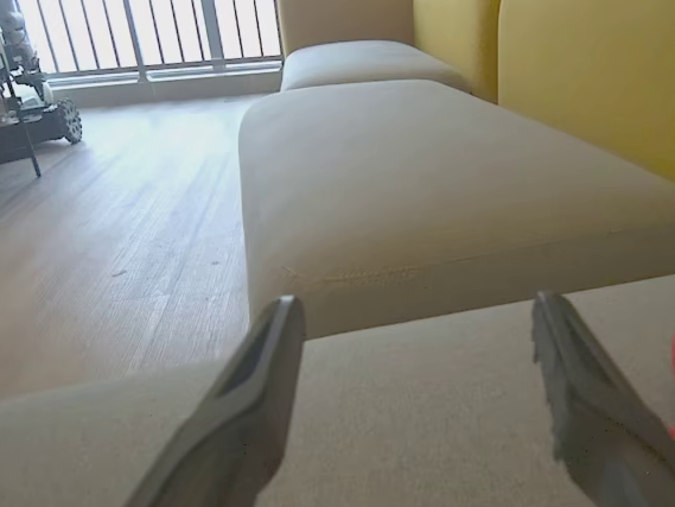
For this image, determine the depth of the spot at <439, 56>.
It's roughly 197.6 centimetres from the lens.
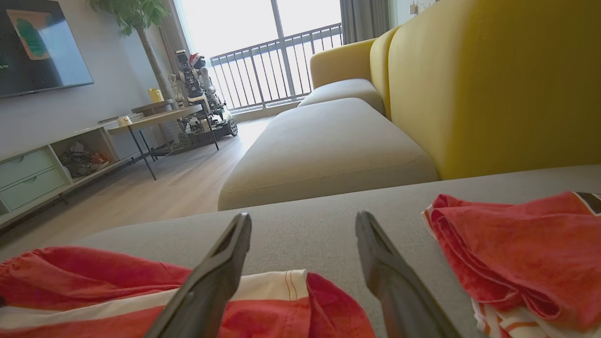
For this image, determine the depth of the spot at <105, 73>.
It's roughly 244.1 centimetres from the lens.
